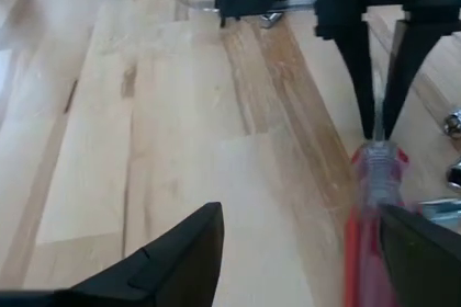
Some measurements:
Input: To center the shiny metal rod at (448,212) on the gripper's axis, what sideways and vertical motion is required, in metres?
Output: The alignment correction needed for the shiny metal rod at (448,212) in the gripper's frame is 0.084 m to the right and 0.037 m down.
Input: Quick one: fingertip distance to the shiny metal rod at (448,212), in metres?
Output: The distance separating the shiny metal rod at (448,212) from the fingertips is 0.116 m.
